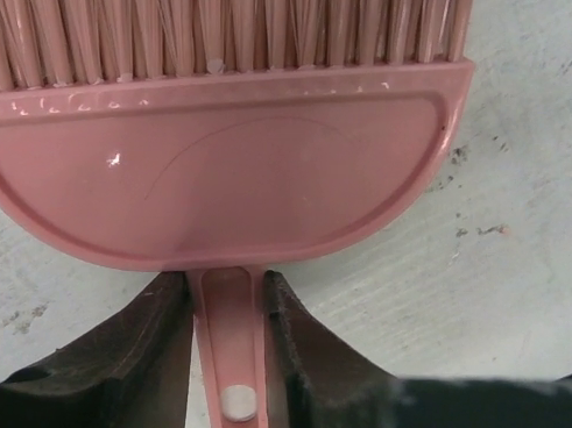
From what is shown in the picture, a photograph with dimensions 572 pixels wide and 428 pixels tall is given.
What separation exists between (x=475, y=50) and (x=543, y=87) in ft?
0.072

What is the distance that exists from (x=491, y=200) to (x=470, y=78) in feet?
0.134

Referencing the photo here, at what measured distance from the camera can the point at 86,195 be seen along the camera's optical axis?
126 mm

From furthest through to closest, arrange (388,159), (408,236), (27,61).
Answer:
(408,236), (388,159), (27,61)

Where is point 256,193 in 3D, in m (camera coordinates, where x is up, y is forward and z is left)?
(0.005, 0.129, 0.008)

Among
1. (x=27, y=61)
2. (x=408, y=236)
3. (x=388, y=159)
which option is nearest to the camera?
(x=27, y=61)

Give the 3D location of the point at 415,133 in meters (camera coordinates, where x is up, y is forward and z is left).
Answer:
(0.020, 0.127, -0.031)

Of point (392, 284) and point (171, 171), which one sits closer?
point (171, 171)

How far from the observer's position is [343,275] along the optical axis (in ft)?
0.510

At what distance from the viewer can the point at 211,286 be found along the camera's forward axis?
148mm

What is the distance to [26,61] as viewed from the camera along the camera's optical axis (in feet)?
0.355

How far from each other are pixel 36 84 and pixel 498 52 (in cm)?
11.0

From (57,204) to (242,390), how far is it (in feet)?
0.304

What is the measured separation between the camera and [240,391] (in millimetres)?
176

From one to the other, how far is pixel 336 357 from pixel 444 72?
2.84 inches

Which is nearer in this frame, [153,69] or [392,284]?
[153,69]

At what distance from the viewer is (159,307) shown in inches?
4.19

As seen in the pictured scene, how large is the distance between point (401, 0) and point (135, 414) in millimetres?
99

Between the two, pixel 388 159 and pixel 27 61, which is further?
pixel 388 159

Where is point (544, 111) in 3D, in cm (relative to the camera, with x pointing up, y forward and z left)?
(2.7, 13.7, -6.7)

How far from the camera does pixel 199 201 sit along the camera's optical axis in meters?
0.128

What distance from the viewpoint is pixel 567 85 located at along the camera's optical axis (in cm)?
13.4

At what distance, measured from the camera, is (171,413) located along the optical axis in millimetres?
105
